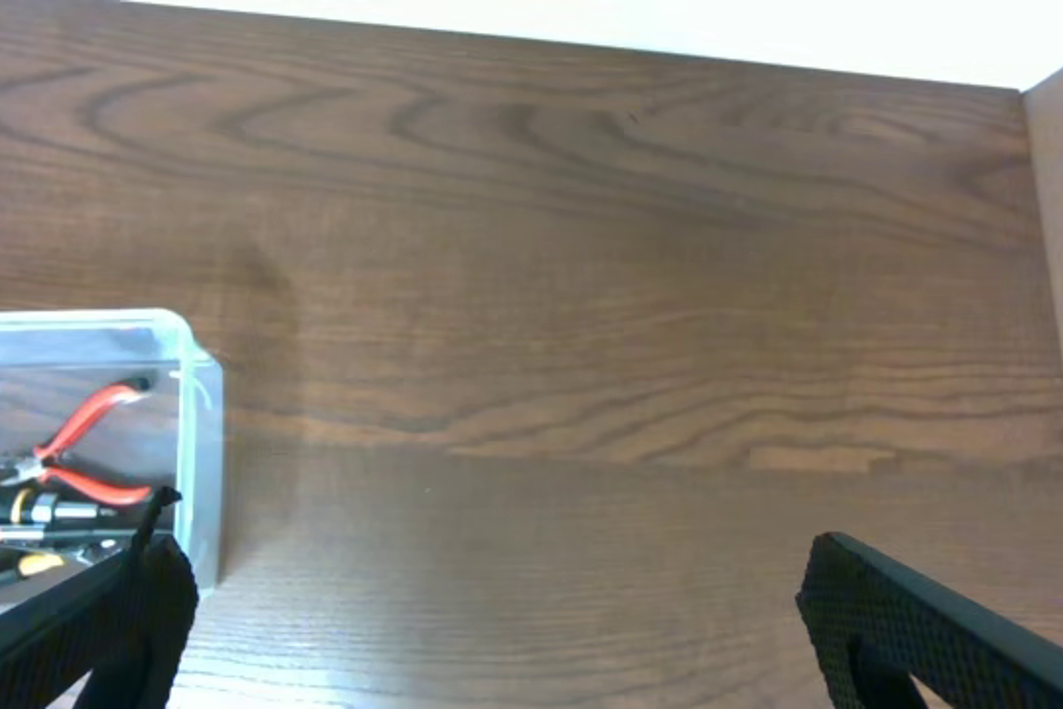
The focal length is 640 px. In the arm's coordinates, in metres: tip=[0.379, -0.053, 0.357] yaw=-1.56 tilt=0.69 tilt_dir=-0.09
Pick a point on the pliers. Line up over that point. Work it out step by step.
Pliers: pixel (36, 465)
Spot straight below the gripper: (450, 533)
Error right in the image ≈ -0.277 m
Error up in the image ≈ 0.041 m
Image right, in the arm's axes = (cos(yaw), sin(yaw)) = (cos(-1.56), sin(-1.56)) = (0.011, -1.000)
Image up, in the arm's axes = (-sin(yaw), cos(yaw)) = (1.000, 0.011)
Move = error right × image right + error up × image up = -0.277 × (0.011, -1.000) + 0.041 × (1.000, 0.011) = (0.038, 0.277) m
Target = tip + move = (0.379, -0.053) + (0.038, 0.277) = (0.417, 0.224) m
Distance to move = √(0.038² + 0.277²) = 0.280 m
Lined up before the move (within 0.02 m)? 0.280 ≥ 0.02, so no
